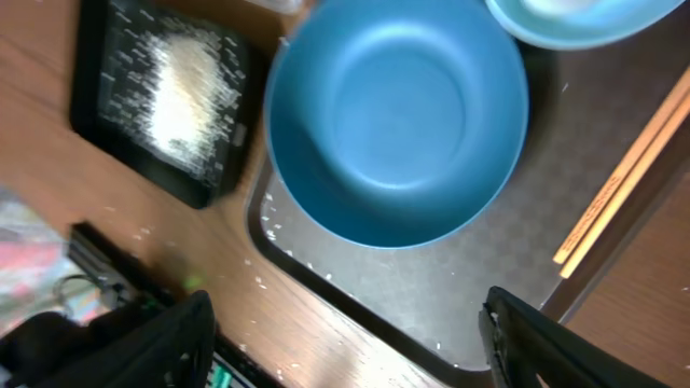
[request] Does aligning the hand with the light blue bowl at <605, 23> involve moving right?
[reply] Yes
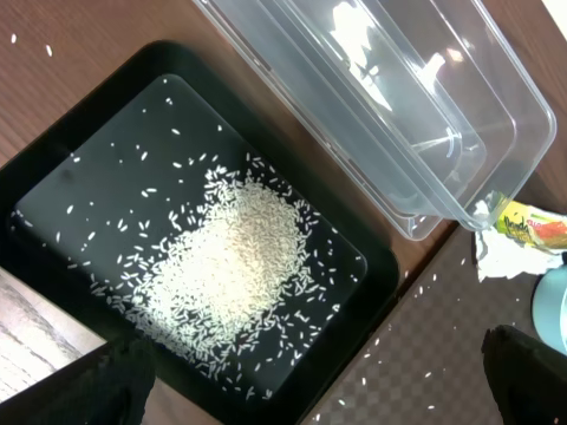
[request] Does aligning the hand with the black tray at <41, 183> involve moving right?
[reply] No
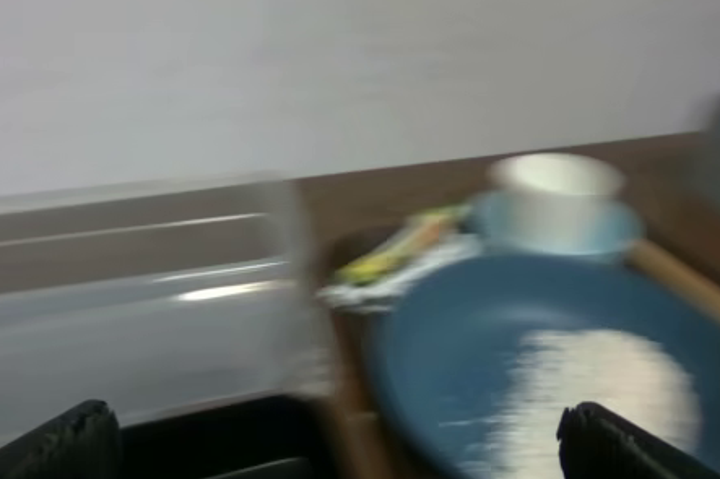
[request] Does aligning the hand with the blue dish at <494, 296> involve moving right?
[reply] Yes
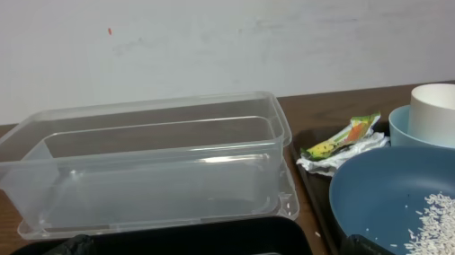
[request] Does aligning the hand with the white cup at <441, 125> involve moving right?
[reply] Yes
